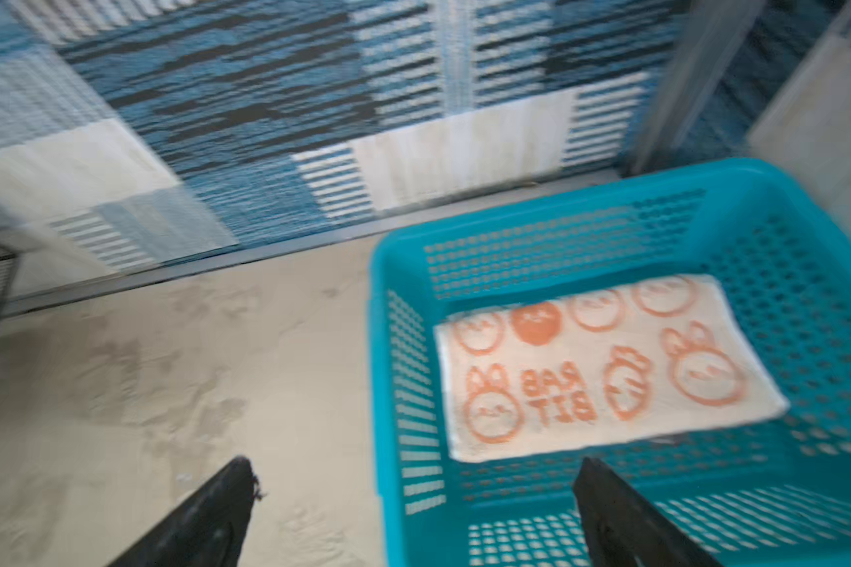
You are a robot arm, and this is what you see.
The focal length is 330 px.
<question>A puck slides from the lettered towel near (626,362) horizontally toward the left border of the image. Will it go over the image's central vertical line?</question>
<answer>yes</answer>
<question>If the robot grabbed at the view's centre and missed the lettered towel near (626,362), which way should the next attempt move, left or right?</question>
<answer>right</answer>
